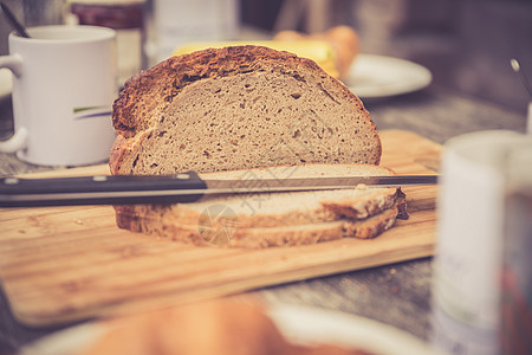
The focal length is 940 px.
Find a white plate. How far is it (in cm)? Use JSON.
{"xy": [385, 76], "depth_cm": 86.6}
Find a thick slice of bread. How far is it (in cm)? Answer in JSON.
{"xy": [274, 210], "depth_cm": 53.0}
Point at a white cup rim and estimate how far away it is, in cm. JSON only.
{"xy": [63, 34], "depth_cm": 67.0}
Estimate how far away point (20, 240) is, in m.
0.525
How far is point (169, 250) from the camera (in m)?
0.514
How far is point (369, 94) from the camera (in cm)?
78.2
